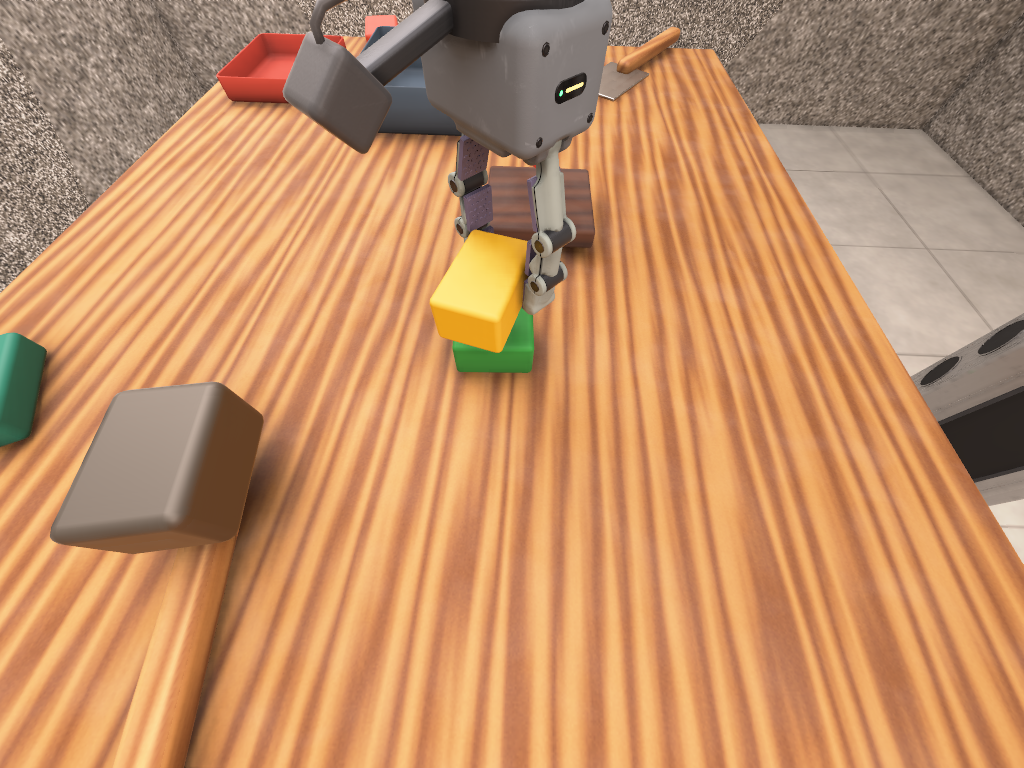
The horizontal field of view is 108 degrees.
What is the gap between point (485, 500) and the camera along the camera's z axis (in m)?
0.276

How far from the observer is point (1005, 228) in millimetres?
1737

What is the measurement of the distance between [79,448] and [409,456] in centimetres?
26.1

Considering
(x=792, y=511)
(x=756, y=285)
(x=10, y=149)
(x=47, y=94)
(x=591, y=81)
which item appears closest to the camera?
(x=591, y=81)

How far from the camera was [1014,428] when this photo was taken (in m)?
0.518

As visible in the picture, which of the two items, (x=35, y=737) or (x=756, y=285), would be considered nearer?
(x=35, y=737)

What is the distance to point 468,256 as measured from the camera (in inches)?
9.75

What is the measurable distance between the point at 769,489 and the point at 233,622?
38.5 cm

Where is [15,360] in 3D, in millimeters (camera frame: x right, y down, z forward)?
(-410, -19, 305)

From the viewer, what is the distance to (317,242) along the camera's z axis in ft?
1.381

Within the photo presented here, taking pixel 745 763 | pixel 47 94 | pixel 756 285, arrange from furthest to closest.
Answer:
pixel 47 94 > pixel 756 285 > pixel 745 763

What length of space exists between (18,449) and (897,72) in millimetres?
3459

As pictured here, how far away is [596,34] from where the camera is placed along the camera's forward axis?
14.7cm

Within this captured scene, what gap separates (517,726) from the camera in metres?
0.212

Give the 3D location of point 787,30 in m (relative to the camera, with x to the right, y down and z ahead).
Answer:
(1.392, -1.787, 1.865)

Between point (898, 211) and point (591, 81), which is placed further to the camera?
point (898, 211)

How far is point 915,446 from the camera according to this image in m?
0.304

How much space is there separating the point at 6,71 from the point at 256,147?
1915 mm

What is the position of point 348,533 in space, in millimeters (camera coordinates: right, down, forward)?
(-117, 107, 263)

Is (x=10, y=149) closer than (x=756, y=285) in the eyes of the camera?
No

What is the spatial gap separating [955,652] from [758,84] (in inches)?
110.83

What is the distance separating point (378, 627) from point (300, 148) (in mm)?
606

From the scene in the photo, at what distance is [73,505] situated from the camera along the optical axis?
0.619 feet
